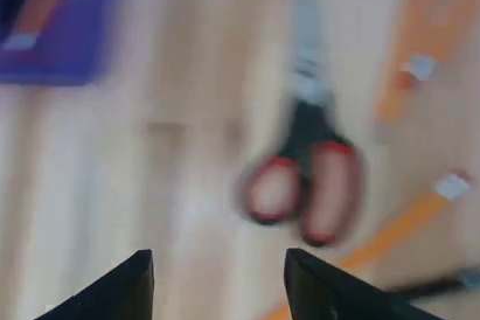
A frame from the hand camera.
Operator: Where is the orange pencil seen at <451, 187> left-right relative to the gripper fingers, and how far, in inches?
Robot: 5.8 in right, roughly.
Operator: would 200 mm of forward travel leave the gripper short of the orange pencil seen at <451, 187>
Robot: No
